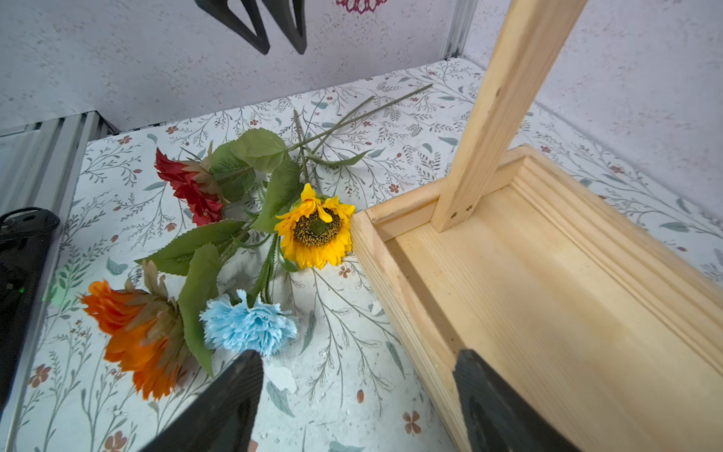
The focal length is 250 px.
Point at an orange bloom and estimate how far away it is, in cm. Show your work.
Pixel: (136, 316)
Edge pixels: (122, 290), (167, 394)
Size in pixels = √((167 − 122)² + (394 − 290)²) = 113 px
True size ≈ 7.7 cm
Distance = focal length × true size / size in pixels = 250 × 7.7 / 113 = 17.0 cm
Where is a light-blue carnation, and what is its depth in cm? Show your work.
Pixel: (239, 328)
Edge pixels: (200, 314), (296, 330)
Size in pixels = √((296 − 200)² + (330 − 314)²) = 97 px
True size ≈ 7.0 cm
Distance = focal length × true size / size in pixels = 250 × 7.0 / 97 = 18.0 cm
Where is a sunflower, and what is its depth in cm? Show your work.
Pixel: (312, 228)
Edge pixels: (297, 264), (333, 197)
Size in pixels = √((333 − 297)² + (264 − 197)²) = 76 px
True size ≈ 7.7 cm
Distance = focal length × true size / size in pixels = 250 × 7.7 / 76 = 25.3 cm
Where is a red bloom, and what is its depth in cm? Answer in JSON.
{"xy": [204, 203], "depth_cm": 24.9}
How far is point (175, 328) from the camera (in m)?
0.177
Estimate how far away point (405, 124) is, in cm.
41.4
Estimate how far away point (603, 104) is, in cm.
40.9
